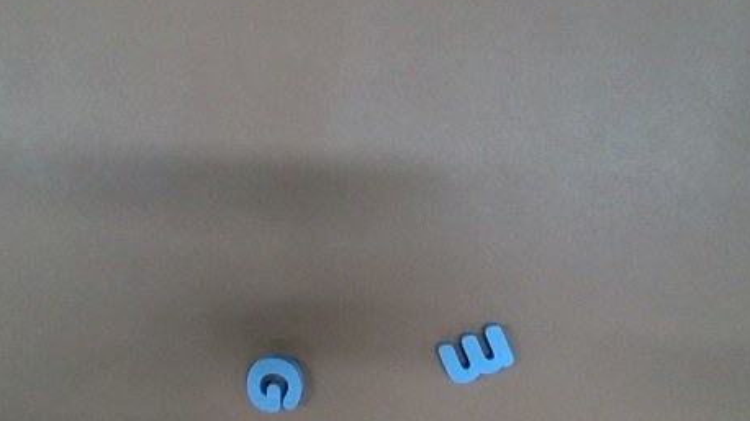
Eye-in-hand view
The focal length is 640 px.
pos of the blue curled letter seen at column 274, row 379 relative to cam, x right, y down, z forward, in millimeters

(-53, 92, 362)

